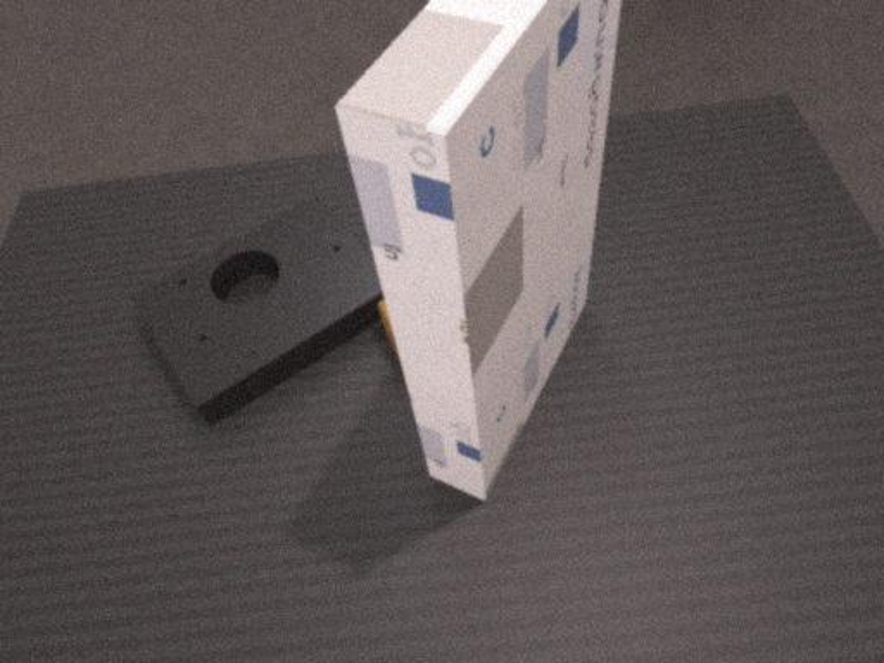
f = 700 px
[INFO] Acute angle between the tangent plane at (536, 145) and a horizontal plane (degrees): 90
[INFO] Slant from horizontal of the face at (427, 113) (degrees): 0
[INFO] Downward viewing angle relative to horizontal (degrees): 54
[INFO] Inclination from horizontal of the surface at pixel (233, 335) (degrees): 0
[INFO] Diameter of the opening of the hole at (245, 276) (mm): 39
